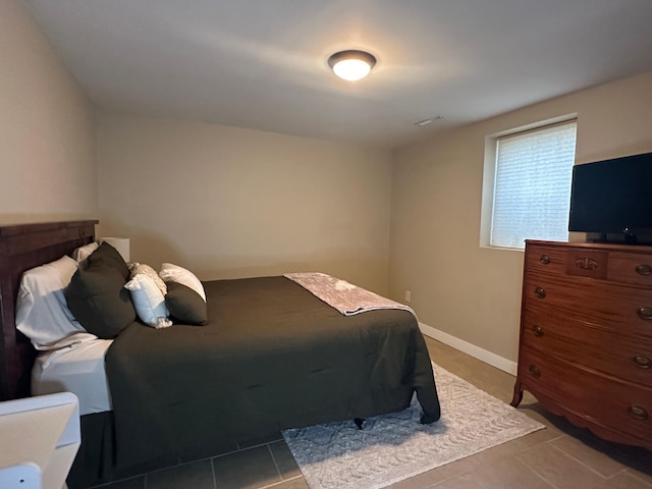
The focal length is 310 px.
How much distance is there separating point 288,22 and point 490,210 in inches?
99.9

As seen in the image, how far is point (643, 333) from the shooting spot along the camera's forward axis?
5.39 ft

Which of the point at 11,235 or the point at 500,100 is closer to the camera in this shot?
the point at 11,235

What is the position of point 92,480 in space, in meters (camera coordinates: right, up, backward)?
(-1.07, -1.08, -1.44)

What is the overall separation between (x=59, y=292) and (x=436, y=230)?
11.2 feet

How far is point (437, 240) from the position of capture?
3689mm

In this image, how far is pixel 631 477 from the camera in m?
1.66

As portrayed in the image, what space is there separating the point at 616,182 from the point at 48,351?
3238 millimetres

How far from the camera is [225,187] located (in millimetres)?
3582

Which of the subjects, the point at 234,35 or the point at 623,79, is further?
the point at 623,79

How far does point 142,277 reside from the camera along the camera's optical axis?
178 centimetres

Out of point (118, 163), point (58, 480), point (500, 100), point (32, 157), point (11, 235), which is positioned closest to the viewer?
point (58, 480)

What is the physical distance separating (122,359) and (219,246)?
224 centimetres

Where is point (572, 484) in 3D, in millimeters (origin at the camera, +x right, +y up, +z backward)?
(1266, -1235, -1620)

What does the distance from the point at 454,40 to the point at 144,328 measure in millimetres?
2310

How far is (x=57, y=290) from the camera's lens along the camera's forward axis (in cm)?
146

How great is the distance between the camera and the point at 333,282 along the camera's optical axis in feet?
10.00

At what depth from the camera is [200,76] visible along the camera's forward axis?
2.24 m

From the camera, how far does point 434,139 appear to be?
3.70m

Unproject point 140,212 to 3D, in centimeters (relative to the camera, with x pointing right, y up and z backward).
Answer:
(-193, 33, -327)

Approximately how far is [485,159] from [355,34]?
6.57 ft

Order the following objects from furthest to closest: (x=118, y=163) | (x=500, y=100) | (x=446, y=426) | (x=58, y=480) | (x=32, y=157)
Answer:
(x=118, y=163) → (x=500, y=100) → (x=446, y=426) → (x=32, y=157) → (x=58, y=480)
